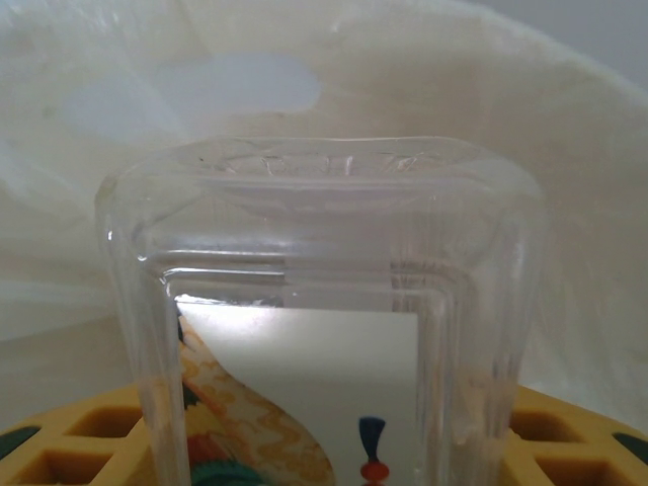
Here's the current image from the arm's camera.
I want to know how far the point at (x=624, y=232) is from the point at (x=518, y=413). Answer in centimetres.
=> 6.3
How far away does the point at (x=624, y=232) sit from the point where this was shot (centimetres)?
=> 10.1
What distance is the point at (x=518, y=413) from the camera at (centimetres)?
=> 6.8
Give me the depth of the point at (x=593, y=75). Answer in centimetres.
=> 8.9
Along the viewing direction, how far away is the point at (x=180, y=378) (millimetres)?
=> 56
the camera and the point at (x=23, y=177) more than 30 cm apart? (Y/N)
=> N
